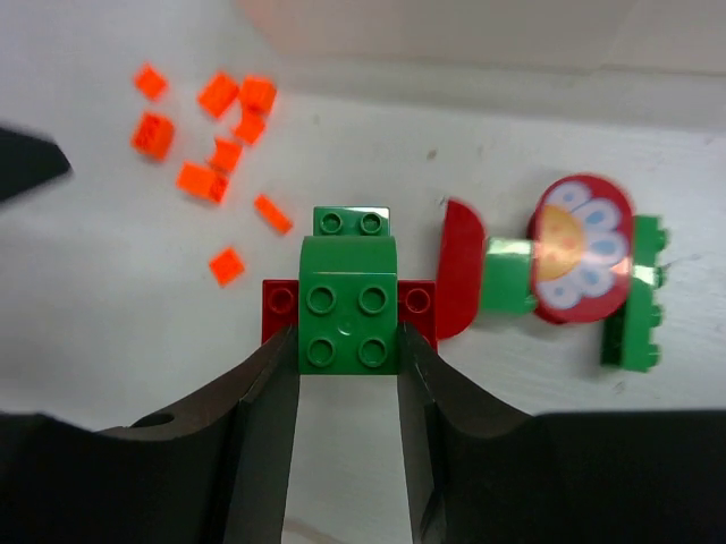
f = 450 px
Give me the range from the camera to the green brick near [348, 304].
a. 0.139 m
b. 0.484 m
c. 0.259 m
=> a.
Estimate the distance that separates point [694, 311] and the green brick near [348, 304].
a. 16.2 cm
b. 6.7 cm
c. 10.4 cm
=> a.
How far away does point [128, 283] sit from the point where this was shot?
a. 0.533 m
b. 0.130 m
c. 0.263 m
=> c.
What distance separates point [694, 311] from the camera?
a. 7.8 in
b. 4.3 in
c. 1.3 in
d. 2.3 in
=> a.
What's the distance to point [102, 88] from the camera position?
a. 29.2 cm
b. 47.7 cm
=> a.
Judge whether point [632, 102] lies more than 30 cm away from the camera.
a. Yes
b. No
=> b.
